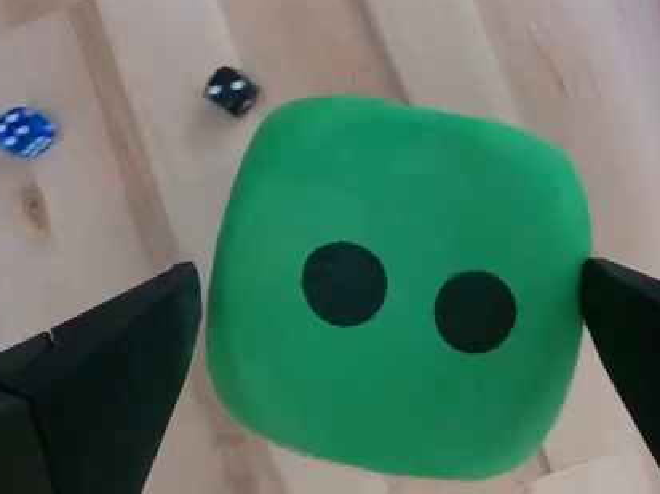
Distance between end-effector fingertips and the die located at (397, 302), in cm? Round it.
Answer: 1 cm
